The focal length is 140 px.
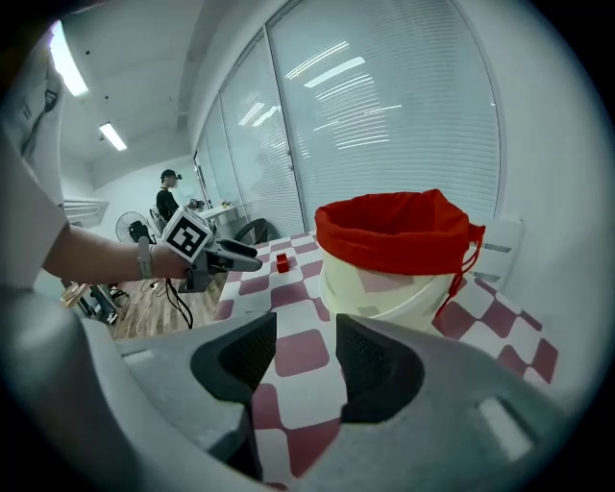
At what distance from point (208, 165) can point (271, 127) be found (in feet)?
7.063

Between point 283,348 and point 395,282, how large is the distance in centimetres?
20.6

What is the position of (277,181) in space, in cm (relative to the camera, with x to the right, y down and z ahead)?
(-23.6, -49.9, 110.0)

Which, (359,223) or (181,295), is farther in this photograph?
(181,295)

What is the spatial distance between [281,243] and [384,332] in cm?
55.1

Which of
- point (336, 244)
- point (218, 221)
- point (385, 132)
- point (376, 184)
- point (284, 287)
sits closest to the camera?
point (336, 244)

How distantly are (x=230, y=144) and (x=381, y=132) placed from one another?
65.00 inches

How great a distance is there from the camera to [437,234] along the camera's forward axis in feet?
0.273

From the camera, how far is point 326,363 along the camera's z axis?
176mm

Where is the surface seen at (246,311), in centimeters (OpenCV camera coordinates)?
(-13.1, 15.0, 28.7)

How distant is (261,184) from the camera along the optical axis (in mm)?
1266

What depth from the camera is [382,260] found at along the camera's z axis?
101mm

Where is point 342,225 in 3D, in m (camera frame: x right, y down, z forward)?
(0.057, -0.028, 0.225)

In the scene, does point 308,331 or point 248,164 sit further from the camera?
point 248,164

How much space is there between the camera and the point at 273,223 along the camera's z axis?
4.622 feet

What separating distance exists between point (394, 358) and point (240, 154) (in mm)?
1768

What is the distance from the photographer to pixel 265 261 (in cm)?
47.7

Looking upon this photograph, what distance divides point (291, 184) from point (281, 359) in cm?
102.1

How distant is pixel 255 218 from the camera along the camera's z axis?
1655 millimetres

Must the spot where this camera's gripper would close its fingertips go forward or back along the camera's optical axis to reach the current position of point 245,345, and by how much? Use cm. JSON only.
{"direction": "back", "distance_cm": 4.6}

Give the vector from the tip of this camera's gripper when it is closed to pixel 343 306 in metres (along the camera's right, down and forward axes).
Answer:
(0.050, 0.020, 0.052)

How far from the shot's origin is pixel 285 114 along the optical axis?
778 millimetres

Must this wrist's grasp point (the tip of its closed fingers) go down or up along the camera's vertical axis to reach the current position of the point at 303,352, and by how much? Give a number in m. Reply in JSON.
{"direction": "down", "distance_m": 0.119}

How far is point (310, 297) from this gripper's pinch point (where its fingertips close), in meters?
0.210

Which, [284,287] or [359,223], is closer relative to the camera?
[359,223]

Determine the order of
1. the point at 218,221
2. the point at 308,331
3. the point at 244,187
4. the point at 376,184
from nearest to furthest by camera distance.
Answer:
the point at 308,331 → the point at 376,184 → the point at 244,187 → the point at 218,221

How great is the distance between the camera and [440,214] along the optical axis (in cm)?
13.5
